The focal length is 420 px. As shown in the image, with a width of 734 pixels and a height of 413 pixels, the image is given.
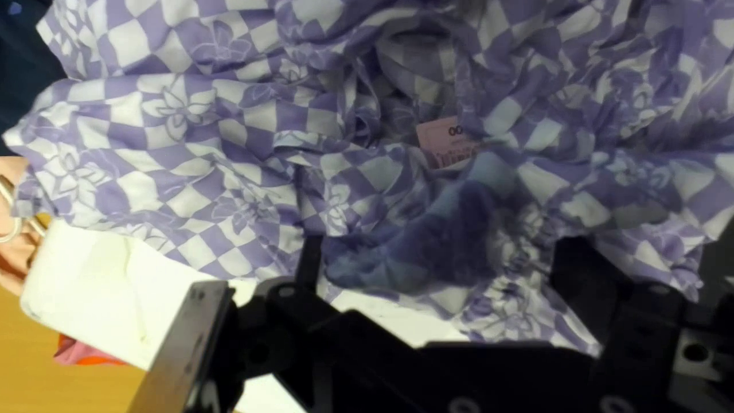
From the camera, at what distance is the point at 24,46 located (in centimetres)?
26.0

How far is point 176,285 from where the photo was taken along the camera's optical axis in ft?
0.784

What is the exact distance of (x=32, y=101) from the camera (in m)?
0.272

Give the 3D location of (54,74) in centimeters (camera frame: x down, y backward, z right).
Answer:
(-8.5, -27.1, -20.0)

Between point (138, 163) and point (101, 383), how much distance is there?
1.443ft

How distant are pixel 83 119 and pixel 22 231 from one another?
12.26 inches

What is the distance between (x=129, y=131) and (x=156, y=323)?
0.130 meters

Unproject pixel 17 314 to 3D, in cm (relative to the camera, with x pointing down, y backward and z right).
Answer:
(11.3, -44.0, -36.4)

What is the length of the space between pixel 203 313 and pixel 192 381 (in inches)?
0.88

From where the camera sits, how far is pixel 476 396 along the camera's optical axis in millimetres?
72

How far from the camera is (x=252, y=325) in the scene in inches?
4.14

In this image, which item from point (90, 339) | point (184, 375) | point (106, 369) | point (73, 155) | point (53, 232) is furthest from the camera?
point (106, 369)

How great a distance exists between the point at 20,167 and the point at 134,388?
0.282 metres

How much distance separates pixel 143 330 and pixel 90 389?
337 mm

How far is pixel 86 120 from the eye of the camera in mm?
170

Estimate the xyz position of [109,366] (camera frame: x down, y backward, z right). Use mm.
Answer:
(181, -475, -289)

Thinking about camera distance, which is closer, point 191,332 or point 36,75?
point 191,332

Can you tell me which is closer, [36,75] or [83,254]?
[83,254]

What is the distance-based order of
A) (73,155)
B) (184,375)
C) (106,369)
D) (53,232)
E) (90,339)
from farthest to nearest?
(106,369) > (90,339) > (53,232) > (73,155) > (184,375)

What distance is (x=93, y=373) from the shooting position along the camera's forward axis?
1.570 feet

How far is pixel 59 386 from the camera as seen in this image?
48.7 centimetres

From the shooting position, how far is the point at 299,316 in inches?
3.98
